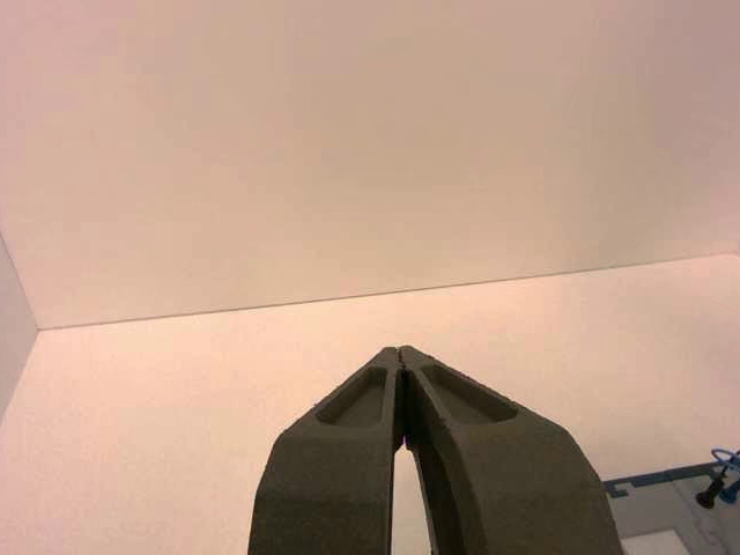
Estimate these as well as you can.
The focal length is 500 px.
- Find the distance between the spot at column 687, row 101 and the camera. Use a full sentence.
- Looking through the camera, the spot at column 687, row 101 is about 67.8 cm away.
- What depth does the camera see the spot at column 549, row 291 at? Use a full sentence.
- The z-distance from the camera to the spot at column 549, row 291 is 78.2 cm.
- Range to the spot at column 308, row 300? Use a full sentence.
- The depth of the spot at column 308, row 300 is 73.4 cm.
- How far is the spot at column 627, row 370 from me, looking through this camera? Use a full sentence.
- The spot at column 627, row 370 has a depth from the camera of 65.5 cm.
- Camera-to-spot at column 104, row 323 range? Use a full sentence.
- The spot at column 104, row 323 appears at a camera distance of 68.0 cm.
